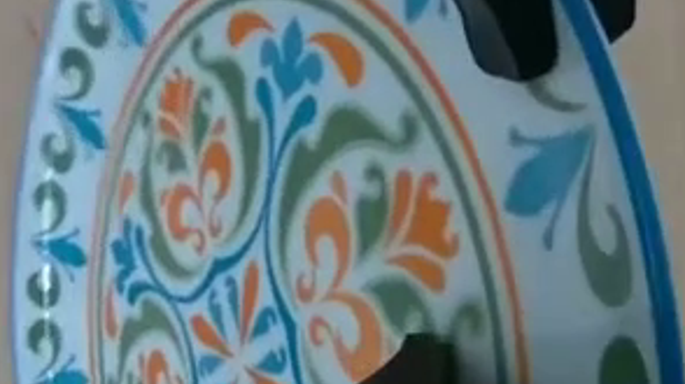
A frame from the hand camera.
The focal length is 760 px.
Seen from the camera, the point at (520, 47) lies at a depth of 3.0 inches.
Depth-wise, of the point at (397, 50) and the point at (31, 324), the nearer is the point at (397, 50).
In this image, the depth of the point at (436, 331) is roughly 4.1 inches.
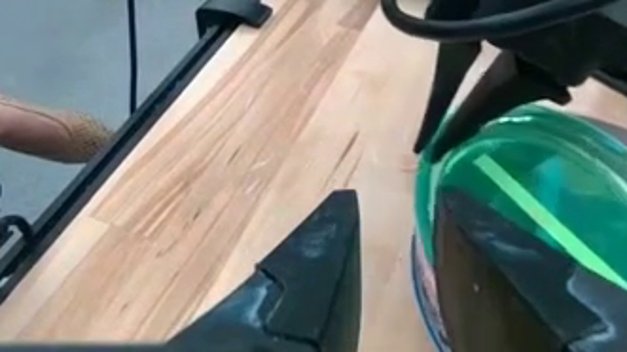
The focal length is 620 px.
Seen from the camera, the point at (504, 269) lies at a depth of 3.0 inches.
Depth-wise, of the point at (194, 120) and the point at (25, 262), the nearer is the point at (25, 262).
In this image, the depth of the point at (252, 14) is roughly 20.1 inches.
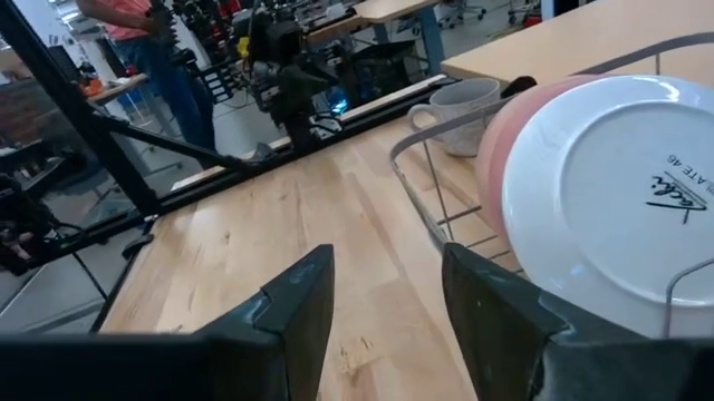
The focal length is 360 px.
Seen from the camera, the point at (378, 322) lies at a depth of 14.1 inches.
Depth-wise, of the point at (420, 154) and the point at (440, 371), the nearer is the point at (440, 371).
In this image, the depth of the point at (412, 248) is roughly 17.0 inches.
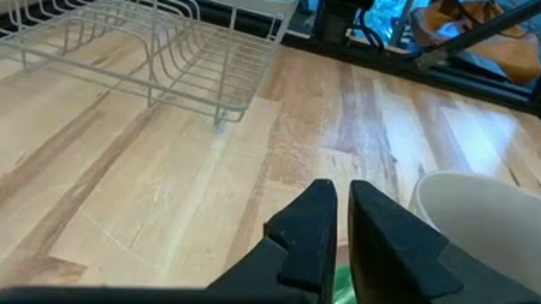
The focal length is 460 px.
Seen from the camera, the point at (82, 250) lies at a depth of 10.9 inches.
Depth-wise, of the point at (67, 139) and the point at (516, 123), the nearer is the point at (67, 139).
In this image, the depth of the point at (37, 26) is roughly 20.8 inches.
